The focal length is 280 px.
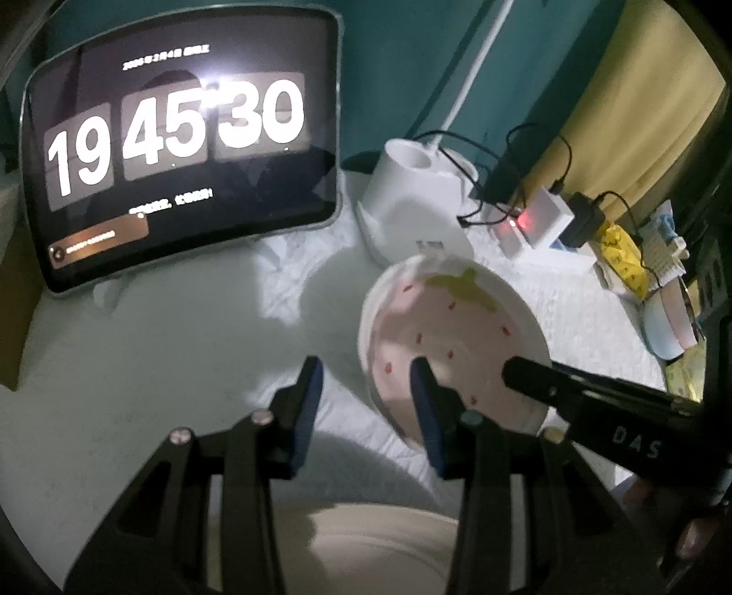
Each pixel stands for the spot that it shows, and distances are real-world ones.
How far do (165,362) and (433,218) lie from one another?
23.0 cm

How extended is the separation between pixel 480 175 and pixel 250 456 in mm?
328

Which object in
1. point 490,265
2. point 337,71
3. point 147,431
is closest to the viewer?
point 147,431

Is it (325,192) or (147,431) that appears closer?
(147,431)

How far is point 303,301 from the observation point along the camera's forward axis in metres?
0.185

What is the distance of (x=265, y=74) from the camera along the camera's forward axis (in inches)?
5.22

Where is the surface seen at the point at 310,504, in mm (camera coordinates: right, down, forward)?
(-22, 84, 88)

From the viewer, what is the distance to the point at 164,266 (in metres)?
0.166

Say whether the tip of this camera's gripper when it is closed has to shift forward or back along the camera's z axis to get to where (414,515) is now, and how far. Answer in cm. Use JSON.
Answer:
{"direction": "back", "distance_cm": 3.6}

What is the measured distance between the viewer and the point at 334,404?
0.504ft

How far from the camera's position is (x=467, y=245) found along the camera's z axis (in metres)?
0.256

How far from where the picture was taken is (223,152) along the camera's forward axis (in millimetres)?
146

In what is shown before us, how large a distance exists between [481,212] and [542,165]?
10.2 centimetres

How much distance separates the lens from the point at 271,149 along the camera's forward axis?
16.2cm

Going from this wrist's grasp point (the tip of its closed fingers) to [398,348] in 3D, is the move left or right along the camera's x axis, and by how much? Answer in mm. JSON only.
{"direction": "right", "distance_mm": 22}

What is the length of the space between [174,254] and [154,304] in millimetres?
37

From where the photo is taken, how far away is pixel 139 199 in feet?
0.420

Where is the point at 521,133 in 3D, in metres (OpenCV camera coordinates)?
(0.180, -0.185, 0.245)

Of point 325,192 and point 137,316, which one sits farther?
point 325,192

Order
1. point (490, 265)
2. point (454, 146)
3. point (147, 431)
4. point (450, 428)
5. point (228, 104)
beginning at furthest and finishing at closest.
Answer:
point (490, 265)
point (454, 146)
point (228, 104)
point (147, 431)
point (450, 428)

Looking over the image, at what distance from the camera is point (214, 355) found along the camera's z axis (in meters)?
0.148

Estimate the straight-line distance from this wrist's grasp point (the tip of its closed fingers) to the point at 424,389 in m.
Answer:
0.043

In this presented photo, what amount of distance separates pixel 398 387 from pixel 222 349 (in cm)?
11.0

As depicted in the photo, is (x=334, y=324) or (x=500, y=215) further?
(x=500, y=215)

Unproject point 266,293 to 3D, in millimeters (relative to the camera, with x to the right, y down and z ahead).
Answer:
(-65, -1, 180)

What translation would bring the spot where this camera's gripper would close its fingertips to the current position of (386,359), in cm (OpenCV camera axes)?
(1.4, 0.4, 3.9)

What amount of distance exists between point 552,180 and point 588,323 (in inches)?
7.02
